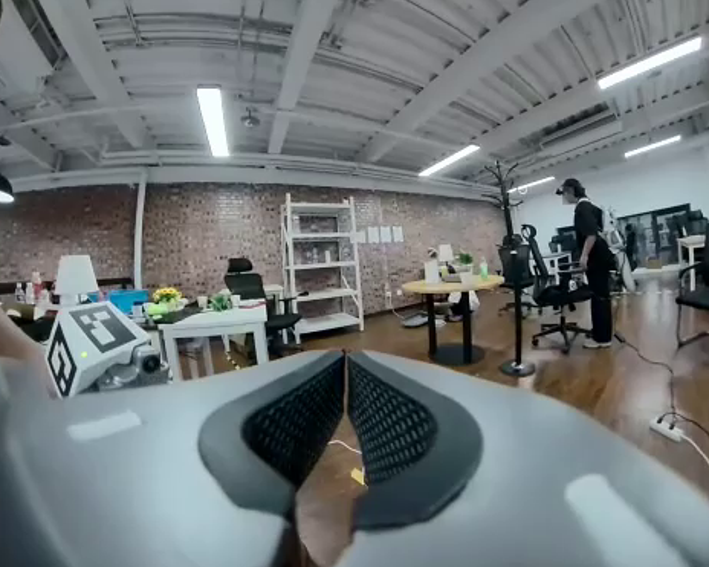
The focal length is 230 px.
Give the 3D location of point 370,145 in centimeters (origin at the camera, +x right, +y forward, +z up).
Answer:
(27.0, 329.4, 220.3)

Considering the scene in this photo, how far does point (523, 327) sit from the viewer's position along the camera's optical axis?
2.586 meters

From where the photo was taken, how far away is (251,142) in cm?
291.9

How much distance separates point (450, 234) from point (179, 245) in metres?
5.170

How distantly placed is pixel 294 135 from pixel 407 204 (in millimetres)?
2572

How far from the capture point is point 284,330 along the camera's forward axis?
3.120m

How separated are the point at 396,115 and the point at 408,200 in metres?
2.019

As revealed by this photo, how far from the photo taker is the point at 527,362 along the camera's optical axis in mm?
1783

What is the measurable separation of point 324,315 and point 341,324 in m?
0.575

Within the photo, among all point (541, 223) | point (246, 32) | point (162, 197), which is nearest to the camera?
point (246, 32)

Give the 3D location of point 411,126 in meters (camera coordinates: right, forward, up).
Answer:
(0.751, 2.458, 1.970)

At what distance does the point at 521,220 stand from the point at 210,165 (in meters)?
6.886

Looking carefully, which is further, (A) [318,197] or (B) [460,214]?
(B) [460,214]

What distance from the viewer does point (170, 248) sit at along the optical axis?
2776mm

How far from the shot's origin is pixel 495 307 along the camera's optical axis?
145.53 inches

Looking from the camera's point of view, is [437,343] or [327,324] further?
[327,324]

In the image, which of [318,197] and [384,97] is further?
[318,197]

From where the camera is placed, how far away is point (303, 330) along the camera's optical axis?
120.05 inches

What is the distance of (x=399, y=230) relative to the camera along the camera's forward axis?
4.352 m

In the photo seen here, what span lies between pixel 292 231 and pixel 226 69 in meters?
2.069

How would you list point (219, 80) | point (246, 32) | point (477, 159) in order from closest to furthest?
1. point (246, 32)
2. point (219, 80)
3. point (477, 159)

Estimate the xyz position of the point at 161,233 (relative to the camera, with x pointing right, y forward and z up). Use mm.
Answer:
(-2794, 2700, 610)

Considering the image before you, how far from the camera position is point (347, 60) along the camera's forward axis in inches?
63.69
